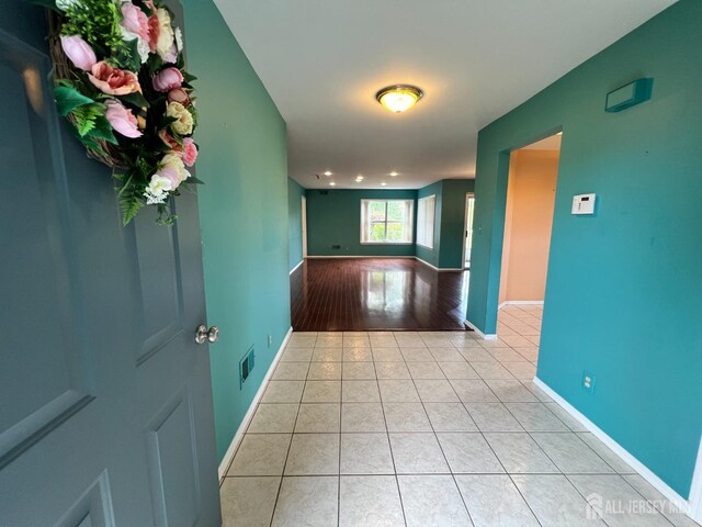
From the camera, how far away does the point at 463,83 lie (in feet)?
7.35

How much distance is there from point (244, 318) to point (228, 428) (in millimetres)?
633

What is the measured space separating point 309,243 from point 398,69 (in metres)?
7.84

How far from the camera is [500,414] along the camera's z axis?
204 cm

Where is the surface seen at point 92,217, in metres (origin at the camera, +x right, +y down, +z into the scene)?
(-0.56, -0.10, 0.61)

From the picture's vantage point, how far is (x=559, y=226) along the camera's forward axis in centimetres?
221

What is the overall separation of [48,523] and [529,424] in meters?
2.36

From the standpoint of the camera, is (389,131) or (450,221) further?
(450,221)

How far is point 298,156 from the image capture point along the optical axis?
186 inches

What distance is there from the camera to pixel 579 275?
2.01 m

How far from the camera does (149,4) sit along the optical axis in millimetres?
635

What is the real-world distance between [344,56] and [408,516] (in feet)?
8.55

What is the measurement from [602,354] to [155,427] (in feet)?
7.87

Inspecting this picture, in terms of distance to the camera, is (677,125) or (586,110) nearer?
(677,125)

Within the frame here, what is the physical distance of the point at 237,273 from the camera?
1766 millimetres

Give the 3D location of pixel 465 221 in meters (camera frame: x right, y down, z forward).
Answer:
(3.02, -1.11, 7.48)

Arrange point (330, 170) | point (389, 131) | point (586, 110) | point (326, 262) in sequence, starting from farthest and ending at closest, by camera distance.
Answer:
point (326, 262) → point (330, 170) → point (389, 131) → point (586, 110)

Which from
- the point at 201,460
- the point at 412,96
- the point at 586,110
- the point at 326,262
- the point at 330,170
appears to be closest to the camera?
the point at 201,460

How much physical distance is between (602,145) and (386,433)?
231 centimetres

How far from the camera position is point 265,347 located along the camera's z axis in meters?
2.40

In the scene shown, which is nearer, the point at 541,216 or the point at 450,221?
the point at 541,216

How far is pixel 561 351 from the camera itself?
86.0 inches

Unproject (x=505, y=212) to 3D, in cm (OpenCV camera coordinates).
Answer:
(170, -56, 314)
